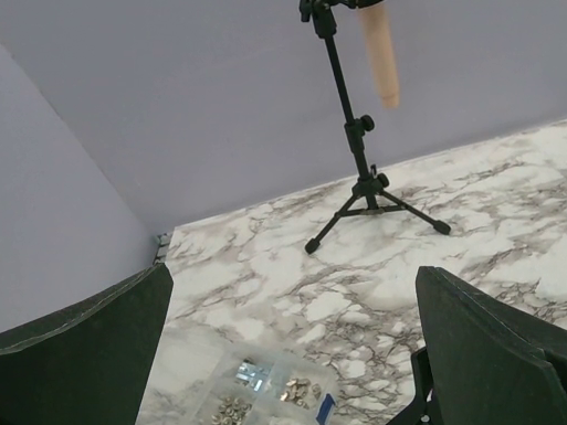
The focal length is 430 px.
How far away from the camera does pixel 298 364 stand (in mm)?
490

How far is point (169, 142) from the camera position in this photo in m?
0.70

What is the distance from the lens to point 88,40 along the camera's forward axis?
1.972 ft

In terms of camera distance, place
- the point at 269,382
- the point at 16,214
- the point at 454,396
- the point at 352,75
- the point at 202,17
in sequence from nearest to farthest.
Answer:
the point at 454,396
the point at 269,382
the point at 16,214
the point at 202,17
the point at 352,75

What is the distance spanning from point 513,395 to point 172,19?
2.010 ft

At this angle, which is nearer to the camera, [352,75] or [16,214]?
[16,214]

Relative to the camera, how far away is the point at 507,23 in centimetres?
57.5

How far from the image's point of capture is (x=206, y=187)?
2.465ft

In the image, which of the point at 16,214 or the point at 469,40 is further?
the point at 469,40

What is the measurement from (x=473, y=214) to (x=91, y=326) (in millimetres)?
557

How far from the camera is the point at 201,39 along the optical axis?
0.60 m

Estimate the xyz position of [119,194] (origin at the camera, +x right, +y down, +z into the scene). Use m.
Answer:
(-0.279, -0.030, 0.760)

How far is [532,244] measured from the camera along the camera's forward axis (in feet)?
1.63

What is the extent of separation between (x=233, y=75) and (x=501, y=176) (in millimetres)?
411

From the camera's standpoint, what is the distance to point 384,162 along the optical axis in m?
0.72

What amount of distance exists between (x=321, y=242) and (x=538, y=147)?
356 mm

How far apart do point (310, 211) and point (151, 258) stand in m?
0.31

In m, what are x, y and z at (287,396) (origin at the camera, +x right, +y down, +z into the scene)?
(0.005, 0.198, 0.458)

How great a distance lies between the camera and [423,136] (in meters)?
0.69

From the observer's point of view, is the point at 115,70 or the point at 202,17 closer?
the point at 202,17

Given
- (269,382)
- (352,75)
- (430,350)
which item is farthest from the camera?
(352,75)

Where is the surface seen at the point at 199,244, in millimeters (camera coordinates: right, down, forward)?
(-138, 54, 727)
